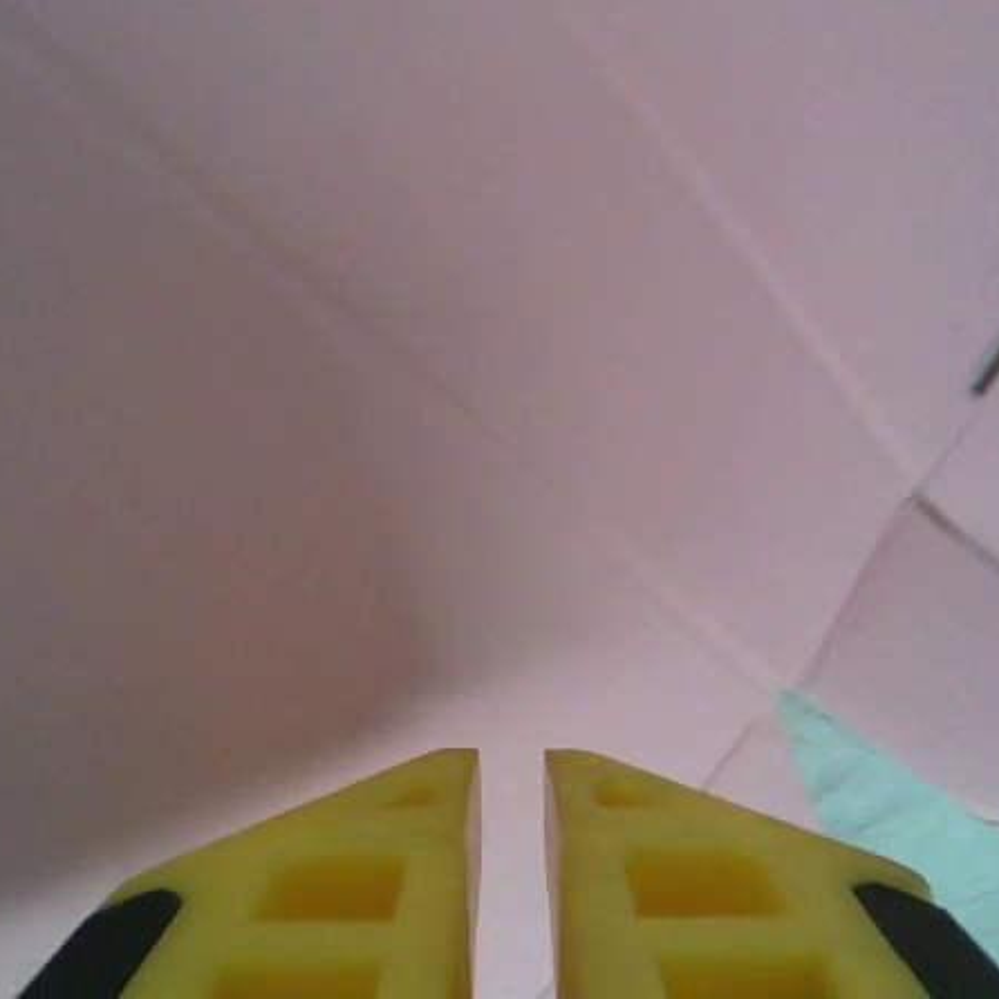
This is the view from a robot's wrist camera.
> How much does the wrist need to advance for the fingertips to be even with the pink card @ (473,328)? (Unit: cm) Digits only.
2.8
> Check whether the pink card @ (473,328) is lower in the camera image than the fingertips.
No
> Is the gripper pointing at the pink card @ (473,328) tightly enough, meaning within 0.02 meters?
No
